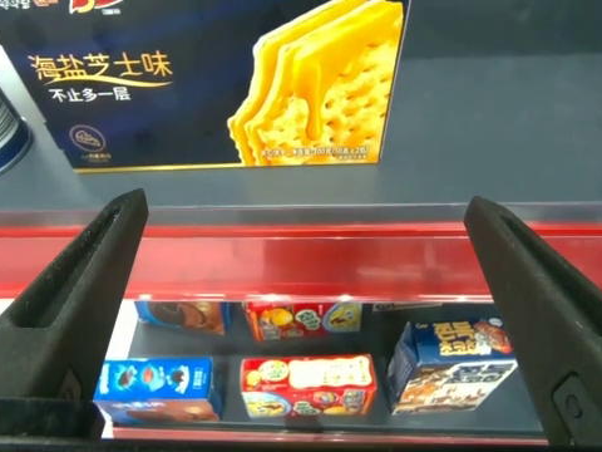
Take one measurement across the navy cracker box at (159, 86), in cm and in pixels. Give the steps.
Actual span ≈ 16.5 cm
Edge pixels: (26, 86), (391, 86)
Span in the image = 391 - 26 = 365 px
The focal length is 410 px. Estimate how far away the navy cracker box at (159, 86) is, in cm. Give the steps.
Depth = focal length * actual span / span in the image = 410 * 16.5 / 365 = 18.5 cm
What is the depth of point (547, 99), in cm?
23.5
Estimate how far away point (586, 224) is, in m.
0.19
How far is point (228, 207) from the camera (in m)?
0.20
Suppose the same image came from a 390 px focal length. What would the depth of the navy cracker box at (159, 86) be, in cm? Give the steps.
Depth = focal length * actual span / span in the image = 390 * 16.5 / 365 = 17.6 cm
